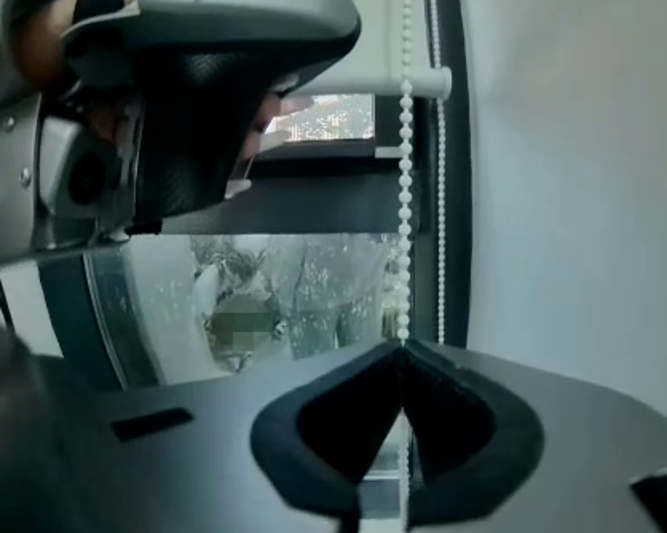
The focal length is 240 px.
Looking at the surface at x=425, y=359 and the surface at x=291, y=228, what sits nearer the lens is the surface at x=425, y=359.
distance from the surface at x=326, y=228 to the surface at x=272, y=64 is roughly 184 mm
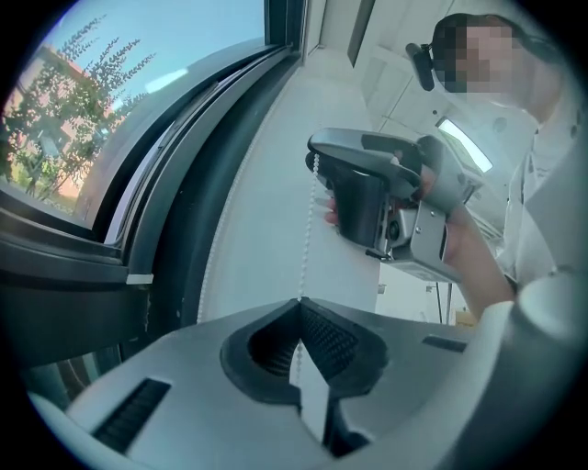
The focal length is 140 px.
Looking at the surface at x=313, y=154 and the surface at x=396, y=296, what sits nearer the lens is the surface at x=313, y=154.
distance from the surface at x=330, y=186 to the surface at x=396, y=296 is roughly 2198 mm
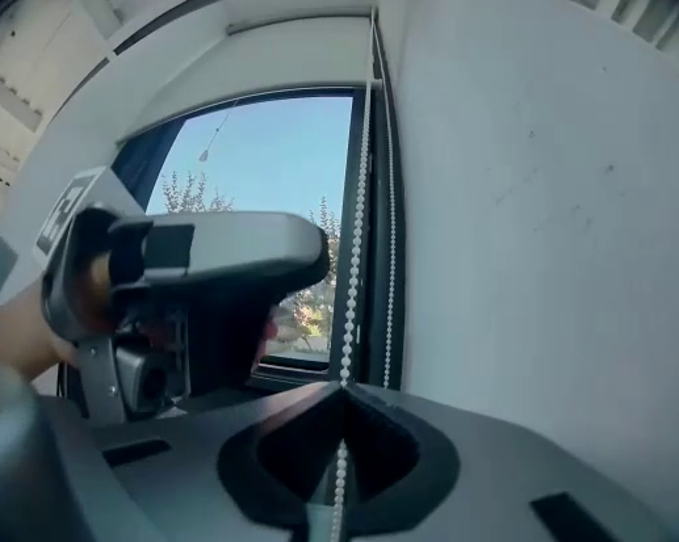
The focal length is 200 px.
distance from the surface at x=250, y=390 to the surface at x=293, y=282 is roughly 224 mm
